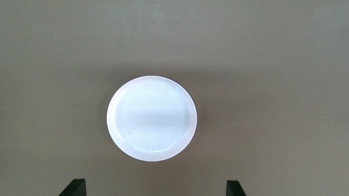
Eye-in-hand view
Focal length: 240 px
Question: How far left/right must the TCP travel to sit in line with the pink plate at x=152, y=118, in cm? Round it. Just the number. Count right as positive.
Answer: -3

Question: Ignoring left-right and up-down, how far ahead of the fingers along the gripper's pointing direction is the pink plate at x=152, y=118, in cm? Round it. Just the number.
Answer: 34

